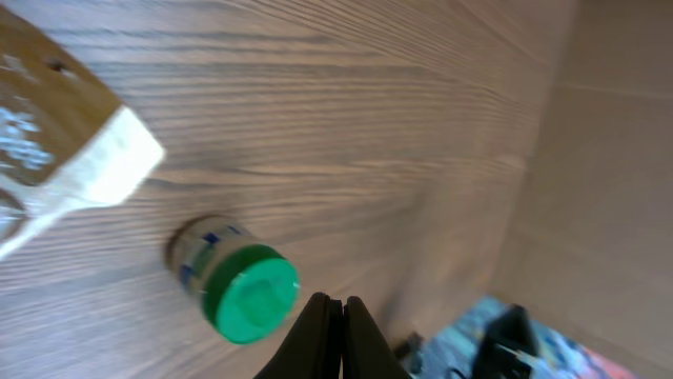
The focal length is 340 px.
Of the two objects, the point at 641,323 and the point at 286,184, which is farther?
the point at 641,323

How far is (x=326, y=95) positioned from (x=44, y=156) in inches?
8.91

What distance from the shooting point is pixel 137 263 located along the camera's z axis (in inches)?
9.83

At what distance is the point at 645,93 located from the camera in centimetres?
70.8

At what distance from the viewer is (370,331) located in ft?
0.233

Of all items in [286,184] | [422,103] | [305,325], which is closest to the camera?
[305,325]

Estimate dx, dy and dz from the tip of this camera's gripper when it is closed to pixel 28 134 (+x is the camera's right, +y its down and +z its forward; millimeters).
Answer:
(-138, -59, 57)

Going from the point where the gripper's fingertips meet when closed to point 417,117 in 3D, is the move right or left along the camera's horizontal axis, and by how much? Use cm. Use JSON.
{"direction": "right", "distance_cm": 10.8}

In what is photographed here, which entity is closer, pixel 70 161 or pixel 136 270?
pixel 70 161

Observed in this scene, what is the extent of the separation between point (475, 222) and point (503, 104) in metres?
0.253

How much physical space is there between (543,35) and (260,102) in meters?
0.677

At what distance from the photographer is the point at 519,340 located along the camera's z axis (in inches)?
16.88

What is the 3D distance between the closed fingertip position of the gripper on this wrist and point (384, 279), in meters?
0.452

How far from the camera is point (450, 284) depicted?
2.469 ft

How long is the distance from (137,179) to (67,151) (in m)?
0.055

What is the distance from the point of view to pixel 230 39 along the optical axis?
0.812 ft

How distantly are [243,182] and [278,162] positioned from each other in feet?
0.126

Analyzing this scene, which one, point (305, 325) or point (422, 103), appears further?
point (422, 103)

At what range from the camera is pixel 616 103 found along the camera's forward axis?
2.424 feet

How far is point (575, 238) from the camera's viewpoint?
0.822 m

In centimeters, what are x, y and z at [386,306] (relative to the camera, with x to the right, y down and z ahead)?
(8.0, 19.1, 56.1)

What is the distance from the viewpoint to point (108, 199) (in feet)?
0.650

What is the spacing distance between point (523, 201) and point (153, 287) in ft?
2.903

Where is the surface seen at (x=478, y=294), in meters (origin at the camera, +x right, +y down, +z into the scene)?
(0.392, 0.288, 0.946)

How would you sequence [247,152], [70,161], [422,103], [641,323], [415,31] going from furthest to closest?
[641,323] → [422,103] → [415,31] → [247,152] → [70,161]

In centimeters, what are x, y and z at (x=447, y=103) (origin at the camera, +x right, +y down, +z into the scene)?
(16.0, -12.7, 49.8)

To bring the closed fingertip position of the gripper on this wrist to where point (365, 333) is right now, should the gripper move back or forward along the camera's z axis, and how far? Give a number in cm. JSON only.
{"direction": "back", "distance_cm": 2.5}
